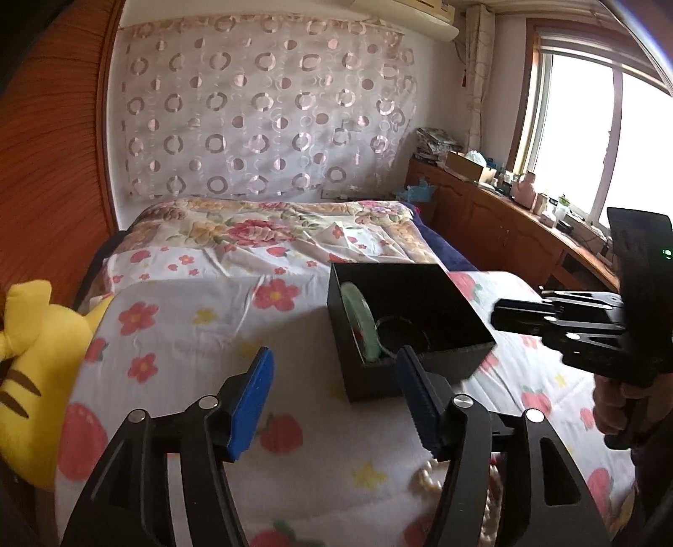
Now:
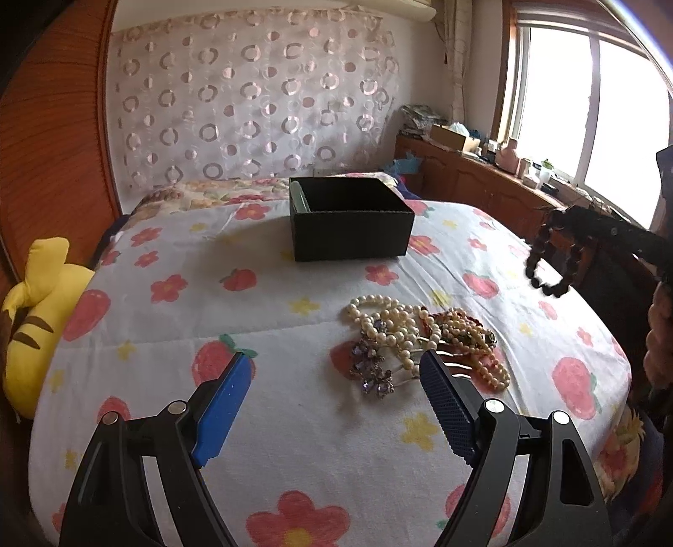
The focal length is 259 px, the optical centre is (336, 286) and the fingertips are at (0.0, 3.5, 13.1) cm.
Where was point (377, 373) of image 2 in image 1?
out of view
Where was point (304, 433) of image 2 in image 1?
out of view
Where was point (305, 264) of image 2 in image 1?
[360, 405]
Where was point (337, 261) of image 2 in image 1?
[398, 396]
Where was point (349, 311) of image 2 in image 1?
[420, 479]
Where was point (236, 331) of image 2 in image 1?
[292, 516]
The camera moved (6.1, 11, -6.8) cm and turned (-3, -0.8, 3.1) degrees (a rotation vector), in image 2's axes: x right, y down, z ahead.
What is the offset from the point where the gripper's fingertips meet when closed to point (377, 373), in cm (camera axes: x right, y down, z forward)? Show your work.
Match in image 1: out of view, so can't triangulate
Depth by eye: about 16.7 cm
Right of the camera: about 2.8 cm
Down from the camera: about 5.9 cm
Offset = (right, down, depth) - fingertips = (2.8, 5.9, 16.7) - (0.0, 3.5, 13.1) = (2.8, 2.4, 3.6) cm
Would closing now pinch that exact spot? no
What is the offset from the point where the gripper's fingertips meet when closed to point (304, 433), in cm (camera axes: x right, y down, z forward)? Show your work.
Match in image 1: out of view, so can't triangulate
Depth by eye: about 13.8 cm
Right of the camera: about -1.9 cm
Down from the camera: about 8.9 cm
Offset = (right, down, depth) - fingertips = (-1.9, 8.9, 13.8) - (0.0, 3.5, 13.1) = (-1.9, 5.4, 0.7) cm
Would closing now pinch that exact spot? no
